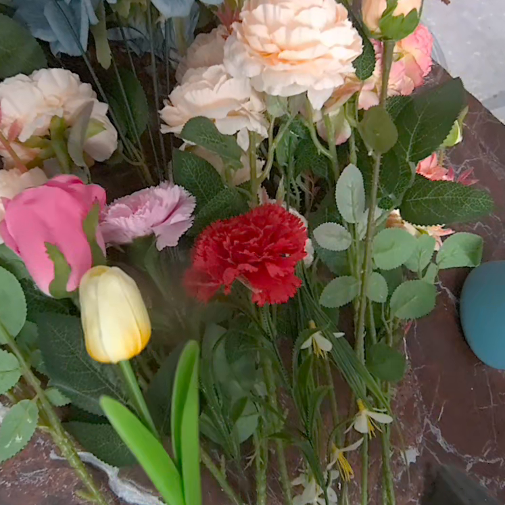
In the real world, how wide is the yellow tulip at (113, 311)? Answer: 1.2in
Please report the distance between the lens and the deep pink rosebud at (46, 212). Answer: 9.1in
